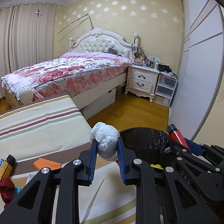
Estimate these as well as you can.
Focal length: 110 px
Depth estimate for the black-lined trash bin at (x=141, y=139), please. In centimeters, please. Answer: It's about 35.2 centimeters away.
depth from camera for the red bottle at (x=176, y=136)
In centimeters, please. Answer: 15.7 centimeters.
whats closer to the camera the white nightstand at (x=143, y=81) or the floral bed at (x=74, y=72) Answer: The floral bed, I think.
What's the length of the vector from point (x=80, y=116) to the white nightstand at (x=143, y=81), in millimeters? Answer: Roughly 1623 millimeters in a straight line.
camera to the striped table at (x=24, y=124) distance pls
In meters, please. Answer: Its depth is about 0.224 meters.
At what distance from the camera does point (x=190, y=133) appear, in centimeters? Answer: Its depth is about 46.3 centimeters.
